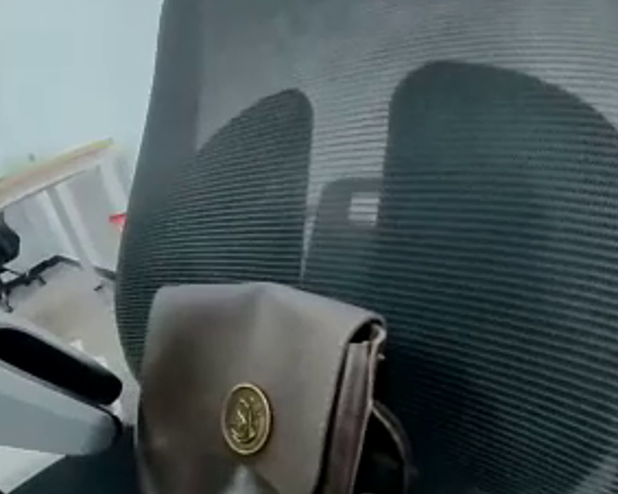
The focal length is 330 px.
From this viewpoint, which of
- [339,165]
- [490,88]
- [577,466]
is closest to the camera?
[577,466]

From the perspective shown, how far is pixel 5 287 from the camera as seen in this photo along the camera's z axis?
2098mm

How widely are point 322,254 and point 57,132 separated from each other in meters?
1.799

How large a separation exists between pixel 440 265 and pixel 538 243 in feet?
0.152

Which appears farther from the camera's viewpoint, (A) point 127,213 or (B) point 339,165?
(A) point 127,213

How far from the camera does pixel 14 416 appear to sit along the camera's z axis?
0.108 meters

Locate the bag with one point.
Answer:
(250, 442)

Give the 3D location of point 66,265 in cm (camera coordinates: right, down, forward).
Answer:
(-203.1, 5.2, 241.3)

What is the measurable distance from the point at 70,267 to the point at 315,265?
2.892 metres

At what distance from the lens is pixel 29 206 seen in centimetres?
223.1

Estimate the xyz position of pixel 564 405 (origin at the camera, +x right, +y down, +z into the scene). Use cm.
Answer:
(11.7, 6.3, 11.7)

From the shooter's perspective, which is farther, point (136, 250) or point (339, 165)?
point (136, 250)

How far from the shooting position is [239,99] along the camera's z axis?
0.257 meters

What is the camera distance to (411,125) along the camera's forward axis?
179 mm

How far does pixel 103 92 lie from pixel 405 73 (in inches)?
48.68

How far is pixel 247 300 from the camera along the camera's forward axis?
16.5 cm

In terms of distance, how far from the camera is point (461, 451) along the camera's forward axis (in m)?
0.137

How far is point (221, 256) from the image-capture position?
0.768ft
